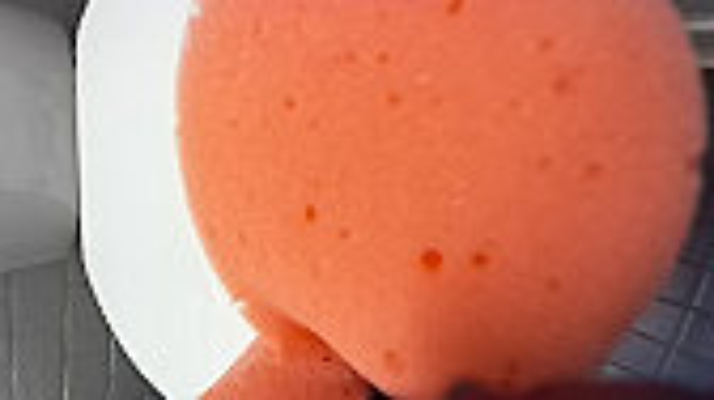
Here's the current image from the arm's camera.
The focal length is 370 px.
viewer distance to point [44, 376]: 0.713 m
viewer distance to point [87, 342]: 0.757 m
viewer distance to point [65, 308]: 0.709 m
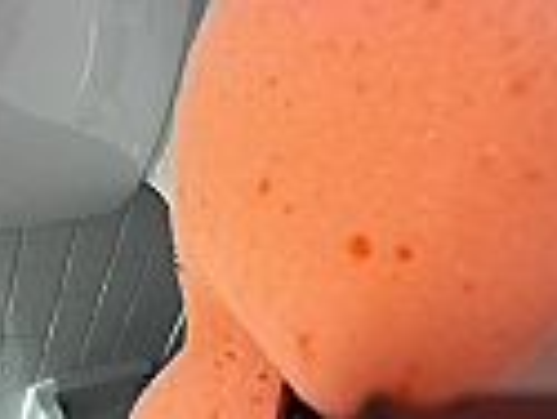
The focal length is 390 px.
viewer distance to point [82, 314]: 0.735 m
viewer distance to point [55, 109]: 0.331 m
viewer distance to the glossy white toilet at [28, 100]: 0.315 m
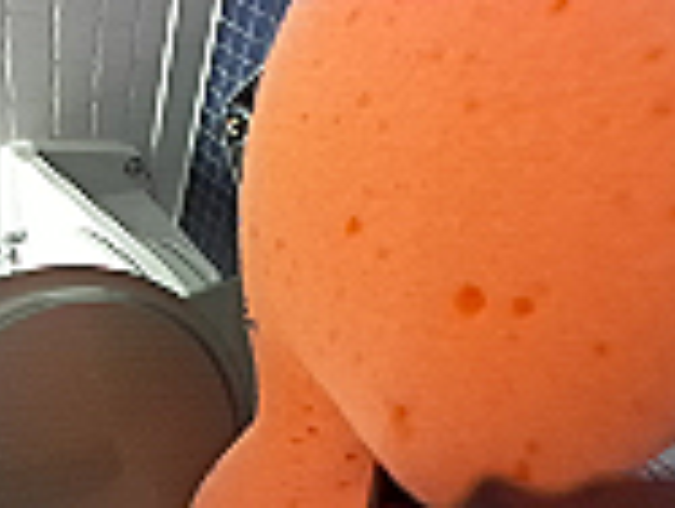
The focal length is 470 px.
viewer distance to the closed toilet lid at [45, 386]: 0.145 m
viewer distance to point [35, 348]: 0.143 m
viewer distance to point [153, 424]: 0.170 m
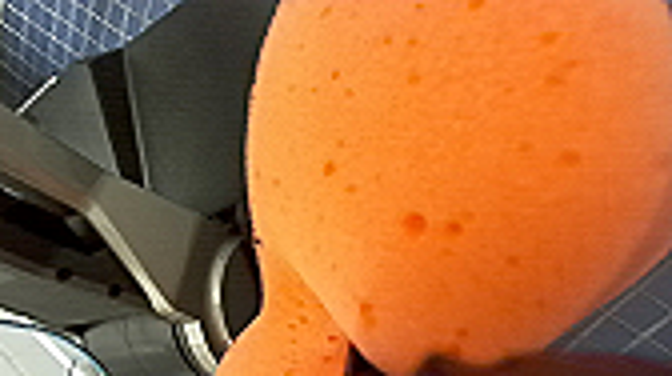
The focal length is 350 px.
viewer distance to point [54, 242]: 0.218 m
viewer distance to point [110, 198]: 0.226 m
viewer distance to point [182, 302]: 0.229 m
